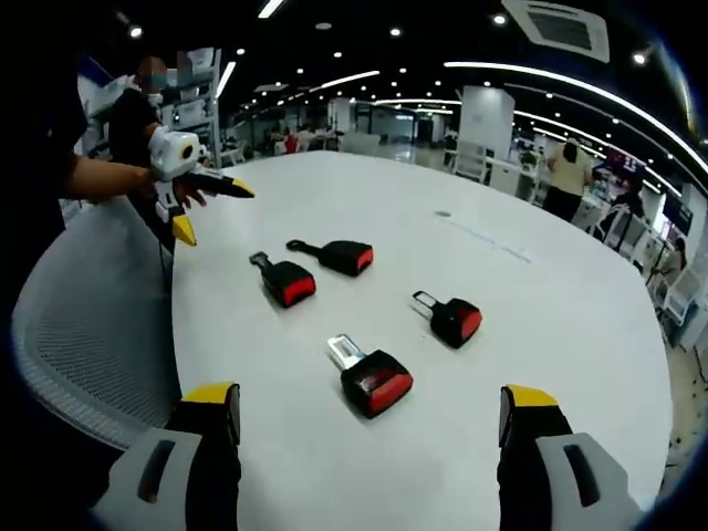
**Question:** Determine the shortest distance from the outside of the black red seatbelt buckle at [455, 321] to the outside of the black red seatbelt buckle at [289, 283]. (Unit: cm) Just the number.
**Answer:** 12.2

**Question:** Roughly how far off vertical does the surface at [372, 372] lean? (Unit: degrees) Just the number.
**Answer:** 86

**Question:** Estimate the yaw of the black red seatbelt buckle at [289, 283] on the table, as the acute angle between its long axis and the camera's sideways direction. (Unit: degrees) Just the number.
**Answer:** 41

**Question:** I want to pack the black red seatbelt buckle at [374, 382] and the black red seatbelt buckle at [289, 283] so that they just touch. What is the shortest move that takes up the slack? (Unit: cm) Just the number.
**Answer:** 6.8

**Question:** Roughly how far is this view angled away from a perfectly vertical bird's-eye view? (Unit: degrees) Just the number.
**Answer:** 56

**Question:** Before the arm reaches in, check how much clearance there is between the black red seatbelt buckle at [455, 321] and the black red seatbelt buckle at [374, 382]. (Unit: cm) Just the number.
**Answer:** 7.3

